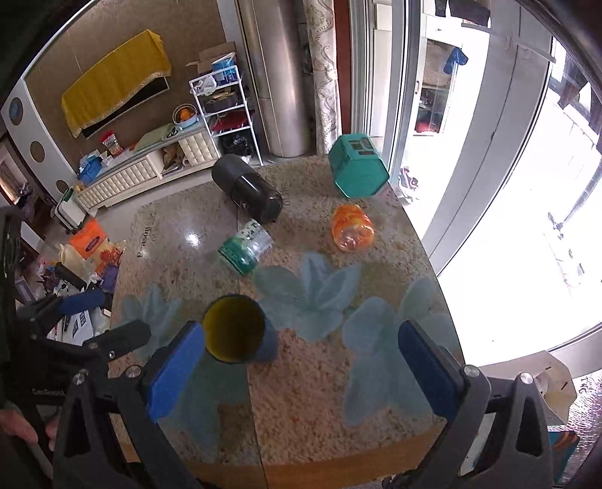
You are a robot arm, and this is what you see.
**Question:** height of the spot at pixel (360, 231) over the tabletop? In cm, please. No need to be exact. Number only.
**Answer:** 5

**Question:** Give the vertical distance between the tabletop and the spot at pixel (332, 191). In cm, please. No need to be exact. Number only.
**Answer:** 0

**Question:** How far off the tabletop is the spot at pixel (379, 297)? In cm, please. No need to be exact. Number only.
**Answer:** 0

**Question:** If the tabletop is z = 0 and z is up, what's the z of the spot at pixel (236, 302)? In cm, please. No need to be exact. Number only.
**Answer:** 11

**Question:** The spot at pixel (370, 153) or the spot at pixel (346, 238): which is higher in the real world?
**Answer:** spot at pixel (370, 153)

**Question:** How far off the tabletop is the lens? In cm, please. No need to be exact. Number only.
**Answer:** 34

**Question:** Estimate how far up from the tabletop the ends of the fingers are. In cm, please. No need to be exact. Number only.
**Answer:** 21

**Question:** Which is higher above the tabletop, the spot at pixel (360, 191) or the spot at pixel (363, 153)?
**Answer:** spot at pixel (363, 153)

